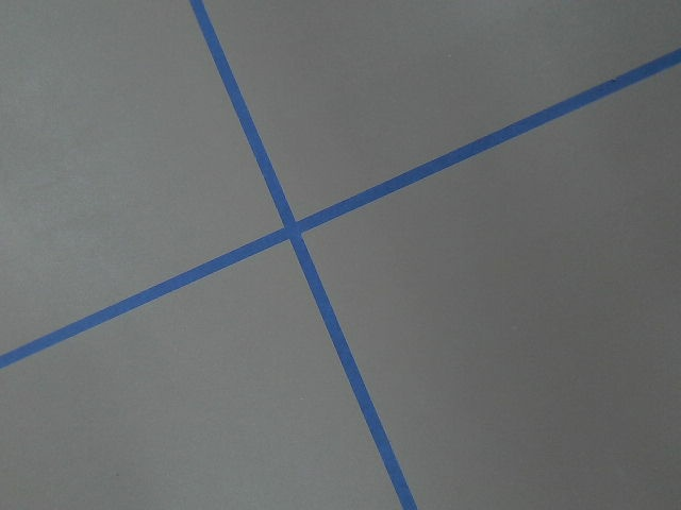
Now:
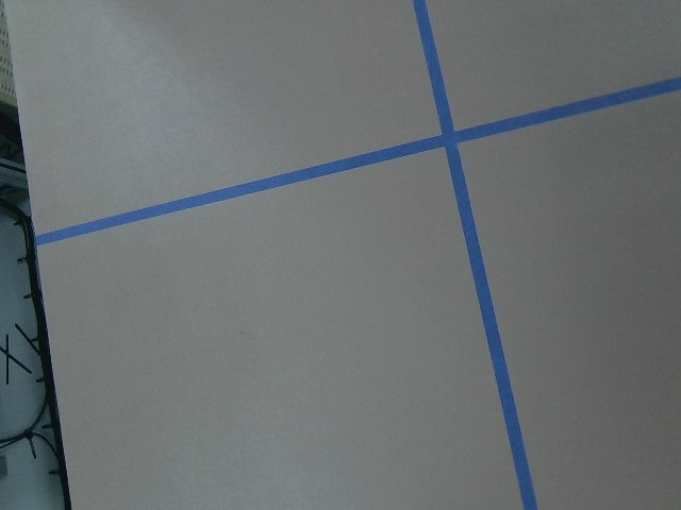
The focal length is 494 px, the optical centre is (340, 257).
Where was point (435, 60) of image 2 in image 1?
[263, 152]
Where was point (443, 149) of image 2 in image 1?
[288, 242]
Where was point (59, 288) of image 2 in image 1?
out of view
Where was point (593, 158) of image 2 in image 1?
[434, 226]
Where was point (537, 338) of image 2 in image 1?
[418, 419]
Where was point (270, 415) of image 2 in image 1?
out of view
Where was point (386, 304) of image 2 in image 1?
[262, 413]
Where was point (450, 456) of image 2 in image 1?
out of view
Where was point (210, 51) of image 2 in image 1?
[32, 179]
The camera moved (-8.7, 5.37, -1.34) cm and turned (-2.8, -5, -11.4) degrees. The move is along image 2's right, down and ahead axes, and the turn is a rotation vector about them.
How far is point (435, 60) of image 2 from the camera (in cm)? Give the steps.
In image 1: (263, 152)
Lens distortion: small
With the camera's turn undone = (263, 152) rotated by (2.8, 5, 11.4) degrees = (330, 119)
Parallax in x = 330 - 435 = -105 px
Pixels from centre = 330 - 340 = -10 px
Depth = (focal length * move right - pixels from centre * move ahead) / parallax = (494 * (-8.7) - (-10) * (-1.34)) / (-105) = (-4297.8 - 13.4) / (-105) = -4311.2 / (-105) = 41.1 cm
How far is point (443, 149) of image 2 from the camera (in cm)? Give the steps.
In image 1: (288, 242)
Lens distortion: small
With the camera's turn undone = (288, 242) rotated by (2.8, 5, 11.4) degrees = (337, 212)
Parallax in x = 337 - 443 = -106 px
Pixels from centre = 337 - 340 = -3 px
Depth = (focal length * move right - pixels from centre * move ahead) / parallax = (494 * (-8.7) - (-3) * (-1.34)) / (-106) = (-4297.8 - 4.02) / (-106) = -4301.82 / (-106) = 40.6 cm
